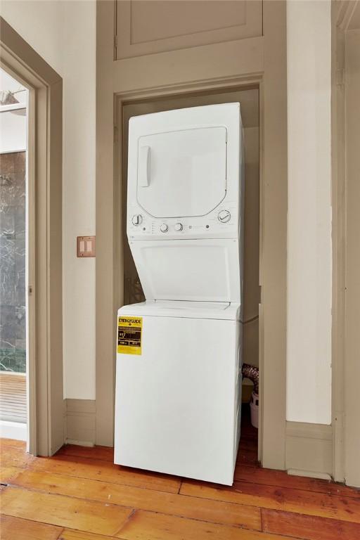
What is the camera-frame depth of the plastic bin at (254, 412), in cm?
189.3
